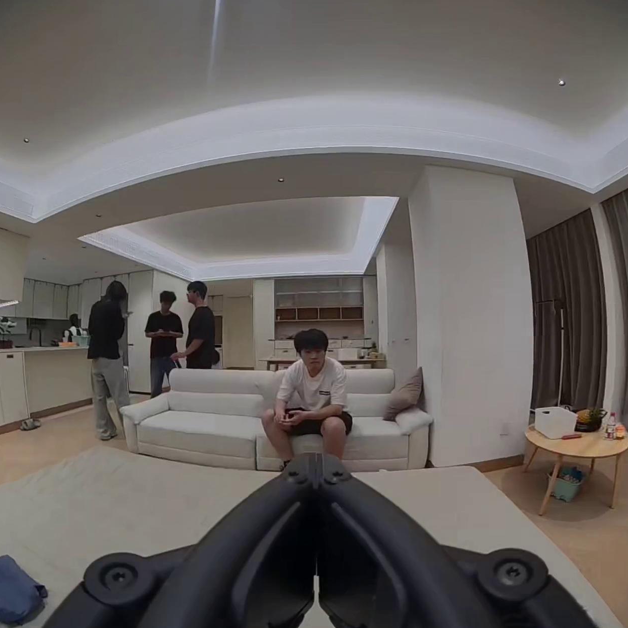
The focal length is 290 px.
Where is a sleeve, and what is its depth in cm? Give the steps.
Position in the image: (336, 399)
Edges: (338, 366), (338, 405)
Apparent size = 405 − 366 = 39 px
True size ≈ 26.3 cm
Distance from the camera = focal length × true size / apparent size = 290 × 26.3 / 39 = 195.6 cm
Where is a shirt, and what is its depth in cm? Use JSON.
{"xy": [303, 391], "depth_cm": 206.0}
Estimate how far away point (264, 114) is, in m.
1.72
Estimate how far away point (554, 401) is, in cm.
270.1
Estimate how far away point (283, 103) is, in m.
1.62
